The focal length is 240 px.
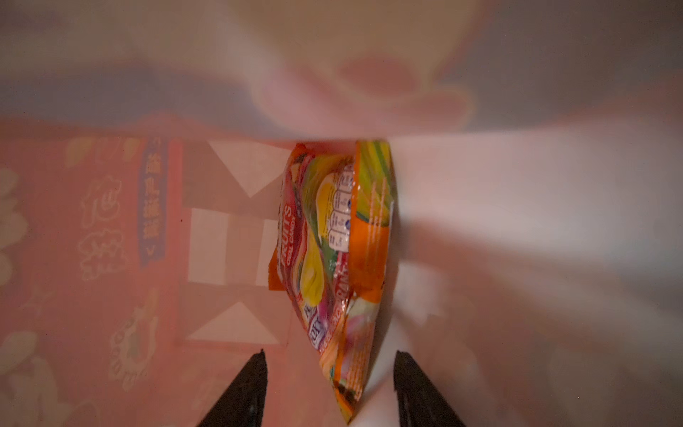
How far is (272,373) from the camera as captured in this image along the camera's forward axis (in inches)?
9.71

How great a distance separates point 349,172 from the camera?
0.103 m

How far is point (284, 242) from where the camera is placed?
0.167 m

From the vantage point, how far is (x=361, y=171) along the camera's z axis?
9.5 cm

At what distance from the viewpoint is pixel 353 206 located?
3.58 inches

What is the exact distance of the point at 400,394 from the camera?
83 mm

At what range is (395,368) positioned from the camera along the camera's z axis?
0.288 feet

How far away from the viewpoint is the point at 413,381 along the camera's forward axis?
2.94 inches
